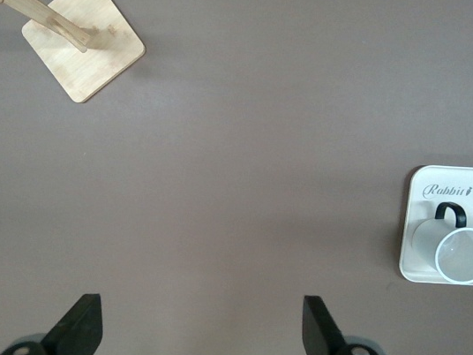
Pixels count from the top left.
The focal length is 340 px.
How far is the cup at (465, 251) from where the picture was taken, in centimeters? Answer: It's 61.2 centimeters away.
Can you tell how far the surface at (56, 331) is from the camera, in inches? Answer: Looks like 4.5 inches.
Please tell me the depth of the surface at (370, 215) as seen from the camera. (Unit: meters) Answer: 0.638 meters, roughly.
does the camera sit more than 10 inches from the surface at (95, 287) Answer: yes
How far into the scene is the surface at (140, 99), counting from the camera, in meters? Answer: 0.607 meters or so.
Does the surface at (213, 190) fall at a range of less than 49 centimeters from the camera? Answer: no
